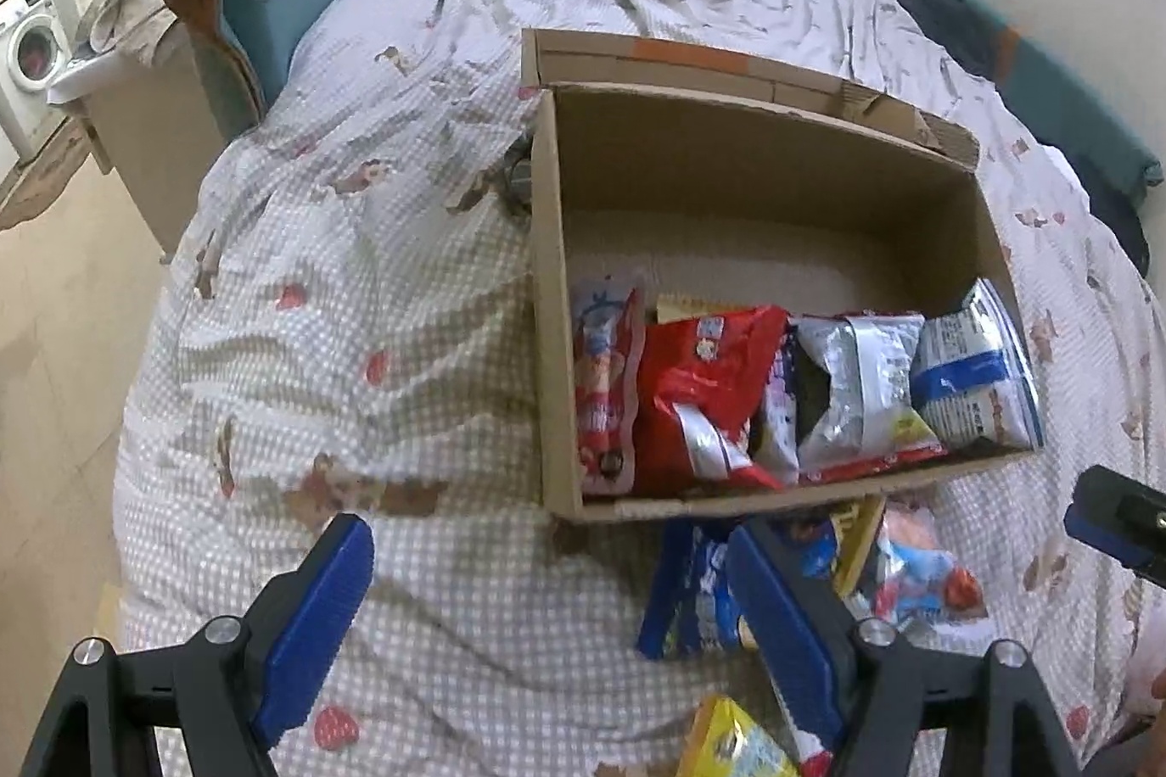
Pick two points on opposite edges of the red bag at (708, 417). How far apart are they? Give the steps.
True size ≈ 7.7 cm
Edges: (705, 485), (714, 315)
Apparent size = √((714 − 705)² + (485 − 315)²) = 170 px
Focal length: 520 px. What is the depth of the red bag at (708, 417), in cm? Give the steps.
Distance from the camera = focal length × true size / apparent size = 520 × 7.7 / 170 = 23.6 cm
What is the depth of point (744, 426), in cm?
24.1
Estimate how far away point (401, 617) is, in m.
0.214
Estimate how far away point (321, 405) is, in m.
0.273
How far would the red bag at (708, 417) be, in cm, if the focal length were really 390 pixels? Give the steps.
Distance from the camera = focal length × true size / apparent size = 390 × 7.7 / 170 = 17.7 cm
